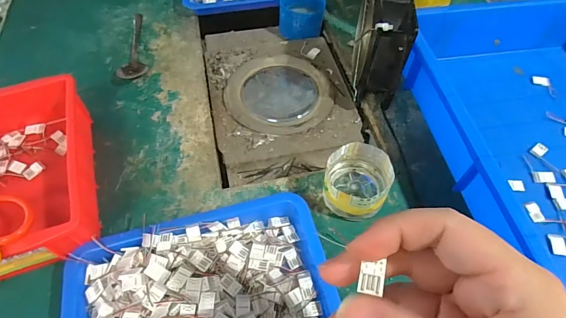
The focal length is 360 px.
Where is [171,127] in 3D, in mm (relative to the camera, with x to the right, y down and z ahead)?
(-130, -38, 420)

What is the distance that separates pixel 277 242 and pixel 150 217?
0.428 ft

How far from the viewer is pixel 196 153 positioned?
15.84 inches

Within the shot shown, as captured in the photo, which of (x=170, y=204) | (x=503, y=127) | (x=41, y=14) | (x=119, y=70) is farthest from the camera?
(x=41, y=14)

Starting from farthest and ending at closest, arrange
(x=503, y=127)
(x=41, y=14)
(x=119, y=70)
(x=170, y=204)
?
1. (x=41, y=14)
2. (x=119, y=70)
3. (x=503, y=127)
4. (x=170, y=204)

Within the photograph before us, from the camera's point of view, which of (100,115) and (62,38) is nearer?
(100,115)

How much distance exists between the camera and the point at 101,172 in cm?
38.9

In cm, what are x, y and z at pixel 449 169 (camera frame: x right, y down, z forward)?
(18.0, 1.1, 38.3)

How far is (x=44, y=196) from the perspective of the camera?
1.195 ft

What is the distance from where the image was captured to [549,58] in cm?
45.9

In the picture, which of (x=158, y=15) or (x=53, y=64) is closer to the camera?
(x=53, y=64)

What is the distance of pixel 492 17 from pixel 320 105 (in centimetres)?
23.5

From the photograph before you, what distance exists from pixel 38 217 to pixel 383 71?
375 millimetres

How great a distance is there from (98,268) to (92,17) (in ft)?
1.27

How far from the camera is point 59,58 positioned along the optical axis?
1.557ft

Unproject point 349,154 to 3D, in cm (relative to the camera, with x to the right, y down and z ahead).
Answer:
(6.8, -0.4, 36.5)

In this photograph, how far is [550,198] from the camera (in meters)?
0.36

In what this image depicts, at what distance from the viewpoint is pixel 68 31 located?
0.50 metres

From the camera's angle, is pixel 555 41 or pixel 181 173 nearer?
pixel 181 173

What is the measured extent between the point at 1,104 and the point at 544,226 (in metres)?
0.56

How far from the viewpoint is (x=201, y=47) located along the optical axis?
1.614 ft

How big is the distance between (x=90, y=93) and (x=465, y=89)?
465 mm

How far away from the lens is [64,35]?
1.636ft
